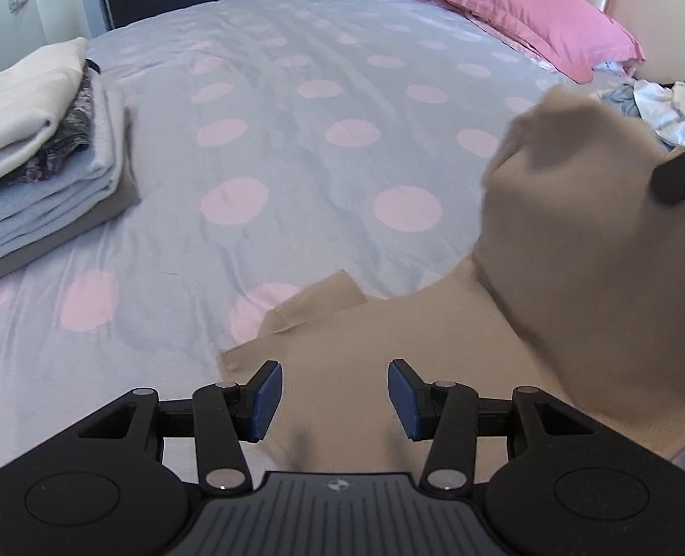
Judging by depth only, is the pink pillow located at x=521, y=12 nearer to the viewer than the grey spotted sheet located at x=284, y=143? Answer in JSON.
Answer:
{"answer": false}
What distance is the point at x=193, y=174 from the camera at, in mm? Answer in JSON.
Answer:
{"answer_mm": 407}
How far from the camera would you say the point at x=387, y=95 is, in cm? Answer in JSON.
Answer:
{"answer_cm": 53.9}
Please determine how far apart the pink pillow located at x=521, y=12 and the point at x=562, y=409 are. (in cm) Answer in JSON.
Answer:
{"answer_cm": 112.0}
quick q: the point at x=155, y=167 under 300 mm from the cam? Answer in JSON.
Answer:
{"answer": false}
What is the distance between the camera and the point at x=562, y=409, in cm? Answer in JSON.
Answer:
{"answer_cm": 7.9}
